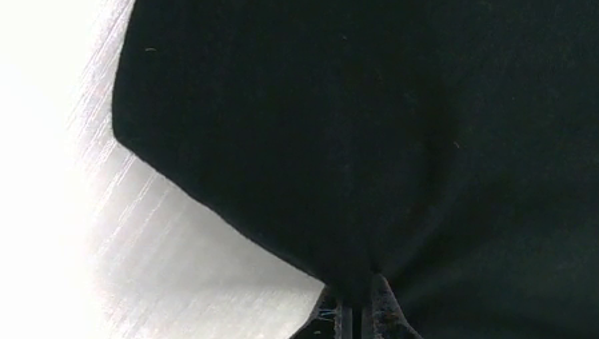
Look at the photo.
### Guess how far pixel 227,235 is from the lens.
14.0 cm

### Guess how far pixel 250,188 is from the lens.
13.4 cm

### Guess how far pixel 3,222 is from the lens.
12.8 cm

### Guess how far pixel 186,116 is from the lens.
12.6 cm

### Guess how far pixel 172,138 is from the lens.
12.7 cm

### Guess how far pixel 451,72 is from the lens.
13.4 cm

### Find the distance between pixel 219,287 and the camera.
14.6 cm

